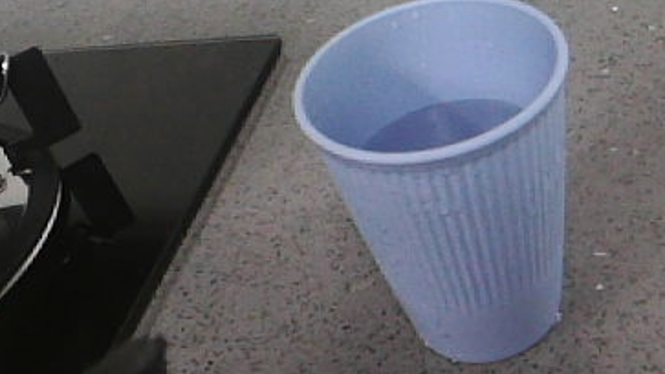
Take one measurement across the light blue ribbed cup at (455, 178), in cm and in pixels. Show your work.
Real size ≈ 7.0 cm
Opposite edges: (334, 176), (563, 180)
Size in the image = √((563 − 334)² + (180 − 176)²) = 229 px
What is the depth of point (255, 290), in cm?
36.2
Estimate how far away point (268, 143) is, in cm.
43.8
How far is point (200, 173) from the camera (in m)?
0.417
